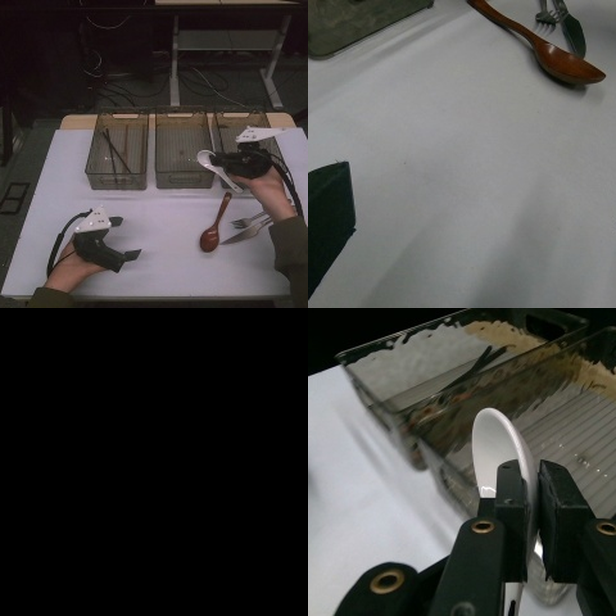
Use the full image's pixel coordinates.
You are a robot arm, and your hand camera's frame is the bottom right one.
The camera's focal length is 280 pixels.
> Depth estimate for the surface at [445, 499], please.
about 265 millimeters
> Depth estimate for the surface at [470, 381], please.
about 262 millimeters
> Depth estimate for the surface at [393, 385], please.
about 392 millimeters
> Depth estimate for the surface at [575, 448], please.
about 281 millimeters
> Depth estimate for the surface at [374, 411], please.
about 320 millimeters
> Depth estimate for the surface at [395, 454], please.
about 323 millimeters
